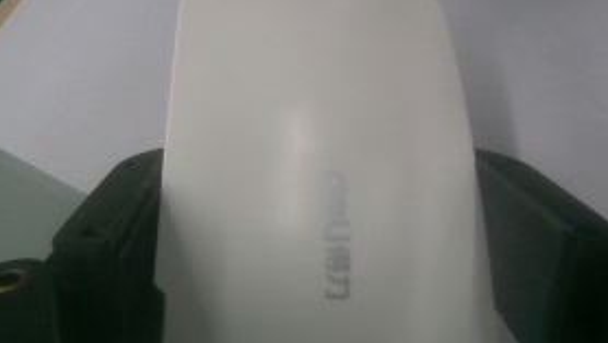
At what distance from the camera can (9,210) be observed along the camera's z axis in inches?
3.32

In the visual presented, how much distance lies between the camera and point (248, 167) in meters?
0.079

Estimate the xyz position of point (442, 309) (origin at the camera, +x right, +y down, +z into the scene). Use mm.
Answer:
(22, 22, 77)

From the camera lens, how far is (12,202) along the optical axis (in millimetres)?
85

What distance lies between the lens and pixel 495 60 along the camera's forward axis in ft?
0.530

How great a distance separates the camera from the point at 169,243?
0.075 meters

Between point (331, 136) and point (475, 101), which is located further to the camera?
point (475, 101)

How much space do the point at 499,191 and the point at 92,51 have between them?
0.261 metres

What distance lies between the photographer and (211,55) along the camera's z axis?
0.281 ft

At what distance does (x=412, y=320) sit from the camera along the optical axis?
0.075 meters

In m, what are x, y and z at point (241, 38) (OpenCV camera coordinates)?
(-0.012, -0.025, 0.088)

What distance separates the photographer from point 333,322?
7.3 centimetres

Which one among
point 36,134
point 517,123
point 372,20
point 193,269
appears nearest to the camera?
point 193,269

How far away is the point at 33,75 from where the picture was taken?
0.284m

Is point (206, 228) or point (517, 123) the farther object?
point (517, 123)

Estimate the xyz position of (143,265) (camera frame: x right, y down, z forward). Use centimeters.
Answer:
(-2.4, 1.4, 7.0)

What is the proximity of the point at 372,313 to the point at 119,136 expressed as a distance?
0.579ft

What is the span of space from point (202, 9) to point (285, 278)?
53 mm

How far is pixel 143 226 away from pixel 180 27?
1.54 inches

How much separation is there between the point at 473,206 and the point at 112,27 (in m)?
0.267

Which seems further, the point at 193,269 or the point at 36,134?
the point at 36,134

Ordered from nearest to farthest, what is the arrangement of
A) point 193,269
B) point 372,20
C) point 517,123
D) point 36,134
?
point 193,269 → point 372,20 → point 517,123 → point 36,134

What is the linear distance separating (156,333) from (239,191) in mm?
25
